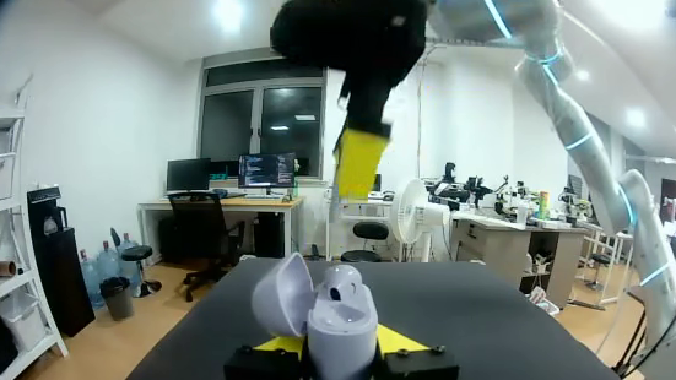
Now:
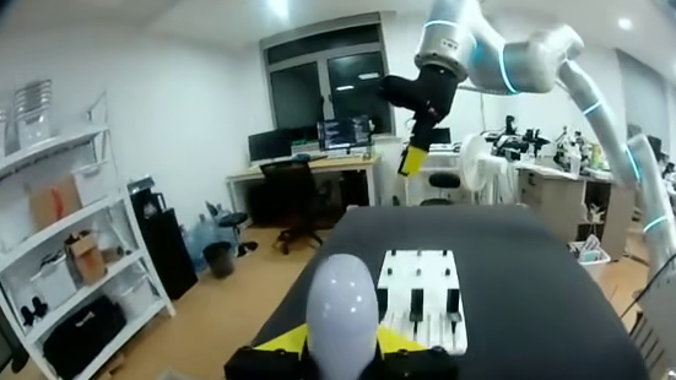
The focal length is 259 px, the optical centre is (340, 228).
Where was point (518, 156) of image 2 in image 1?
[457, 206]
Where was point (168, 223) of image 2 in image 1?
[68, 245]
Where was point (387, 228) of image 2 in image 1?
hidden
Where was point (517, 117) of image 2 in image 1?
[457, 164]
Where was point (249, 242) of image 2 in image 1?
[153, 281]
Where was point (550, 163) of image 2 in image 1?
[492, 214]
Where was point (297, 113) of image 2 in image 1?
[222, 144]
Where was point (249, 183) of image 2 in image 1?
[161, 214]
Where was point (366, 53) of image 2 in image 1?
[306, 87]
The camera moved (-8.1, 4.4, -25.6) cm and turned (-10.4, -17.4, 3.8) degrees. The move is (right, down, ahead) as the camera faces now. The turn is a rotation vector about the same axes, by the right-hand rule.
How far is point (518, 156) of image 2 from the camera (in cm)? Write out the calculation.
Match in image 1: (457, 206)
Lens distortion: too large to triangulate
Depth by eye ~ 159.6 cm
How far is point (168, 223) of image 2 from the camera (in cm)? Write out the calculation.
Match in image 1: (68, 245)
Lens distortion: too large to triangulate
Depth by eye ~ 176.3 cm
